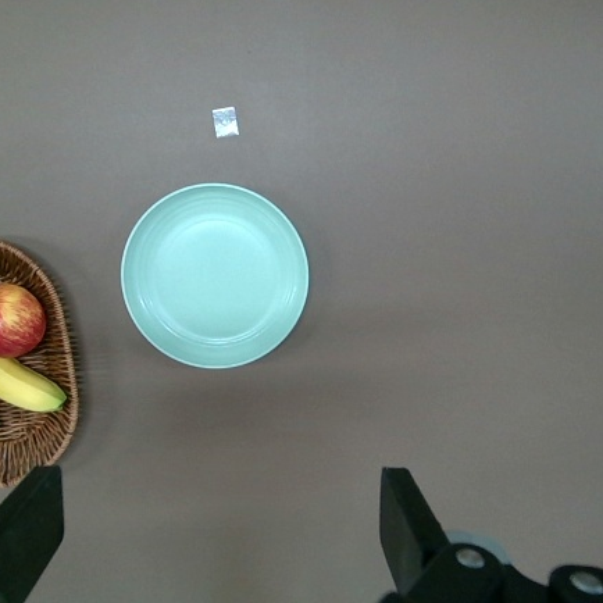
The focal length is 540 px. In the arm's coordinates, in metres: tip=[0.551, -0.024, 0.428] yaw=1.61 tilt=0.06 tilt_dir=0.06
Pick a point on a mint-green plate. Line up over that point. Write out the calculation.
Mint-green plate: at (214, 273)
Going straight down, the gripper lands at: (247, 272)
Gap right in the picture ≈ -0.035 m
Gap up in the picture ≈ 0.000 m
Picture right, in the arm's axes = (cos(yaw), sin(yaw)) = (cos(1.61), sin(1.61)) = (-0.039, 0.999)
Picture up, in the arm's axes = (-sin(yaw), cos(yaw)) = (-0.999, -0.039)
Move = gap right × picture right + gap up × picture up = -0.035 × (-0.039, 0.999) + 0.000 × (-0.999, -0.039) = (0.001, -0.035) m
Target = tip + move = (0.551, -0.024) + (0.001, -0.035) = (0.552, -0.059) m
Length of the move = √(0.001² + (-0.035)²) = 0.035 m
Already lined up (within 0.02 m)? 0.035 ≥ 0.02, so no
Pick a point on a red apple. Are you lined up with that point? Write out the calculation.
Red apple: at (4, 321)
Going straight down, the gripper lands at: (247, 272)
Gap right in the picture ≈ -0.239 m
Gap up in the picture ≈ -0.034 m
Picture right, in the arm's axes = (cos(yaw), sin(yaw)) = (cos(1.61), sin(1.61)) = (-0.039, 0.999)
Picture up, in the arm's axes = (-sin(yaw), cos(yaw)) = (-0.999, -0.039)
Move = gap right × picture right + gap up × picture up = -0.239 × (-0.039, 0.999) + (-0.034) × (-0.999, -0.039) = (0.043, -0.237) m
Target = tip + move = (0.551, -0.024) + (0.043, -0.237) = (0.594, -0.261) m
Length of the move = √(0.043² + (-0.237)²) = 0.241 m
Lined up (within 0.02 m)? 0.241 ≥ 0.02, so no
